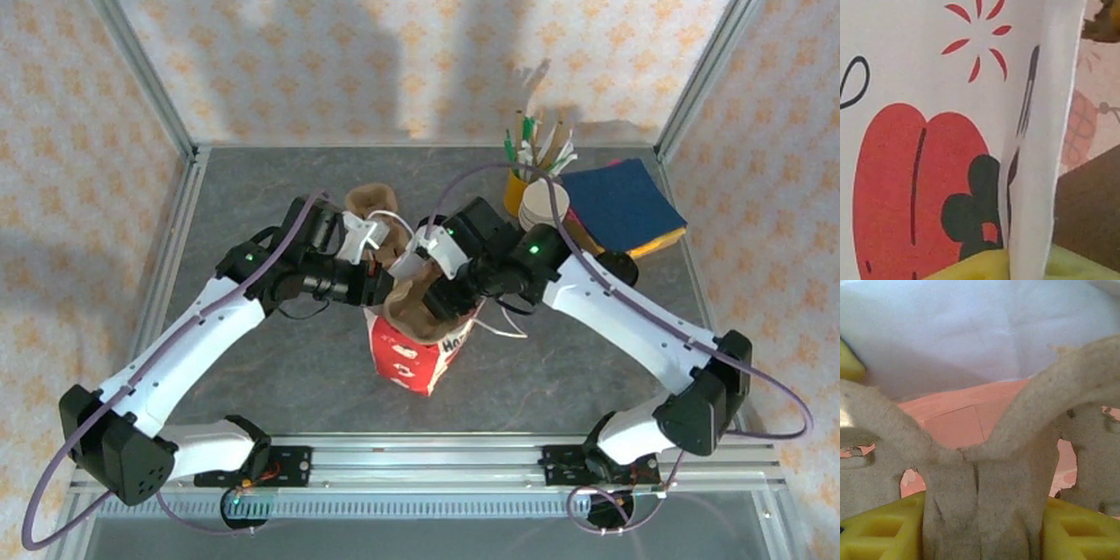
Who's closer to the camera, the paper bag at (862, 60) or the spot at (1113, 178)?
the spot at (1113, 178)
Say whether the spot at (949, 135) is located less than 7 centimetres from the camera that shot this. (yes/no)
no
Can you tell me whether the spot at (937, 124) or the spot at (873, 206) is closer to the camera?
the spot at (937, 124)
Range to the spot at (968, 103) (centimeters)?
about 11.5 centimetres
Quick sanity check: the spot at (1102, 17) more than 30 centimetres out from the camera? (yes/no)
no
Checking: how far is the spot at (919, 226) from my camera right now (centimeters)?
about 13.1 centimetres
